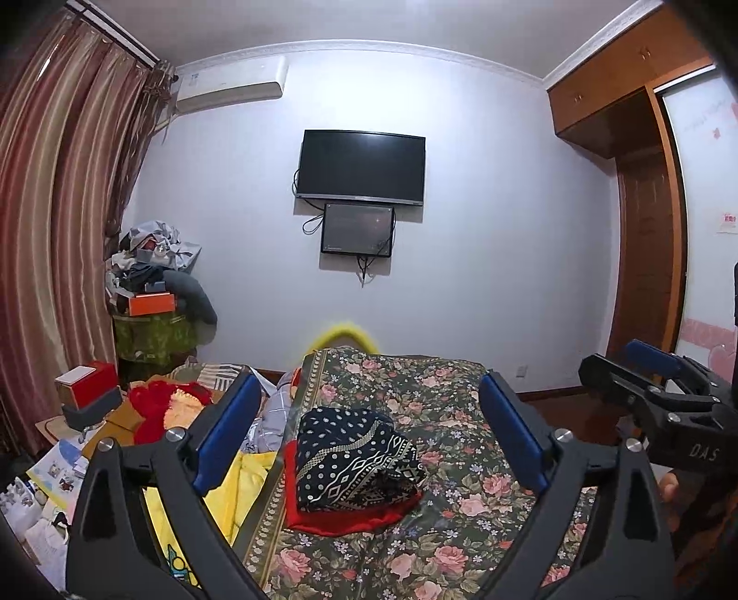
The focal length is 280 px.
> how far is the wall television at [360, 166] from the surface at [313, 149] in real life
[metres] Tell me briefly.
Estimated: 0.30 m.
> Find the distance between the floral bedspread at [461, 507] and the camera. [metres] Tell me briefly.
0.38 m or so.
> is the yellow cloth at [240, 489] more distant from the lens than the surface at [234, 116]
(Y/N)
N
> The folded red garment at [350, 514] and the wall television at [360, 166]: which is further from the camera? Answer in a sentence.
That's the wall television.
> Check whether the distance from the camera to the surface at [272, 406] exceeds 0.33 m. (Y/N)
Y
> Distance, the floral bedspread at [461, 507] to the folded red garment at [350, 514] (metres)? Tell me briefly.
roughly 0.19 m
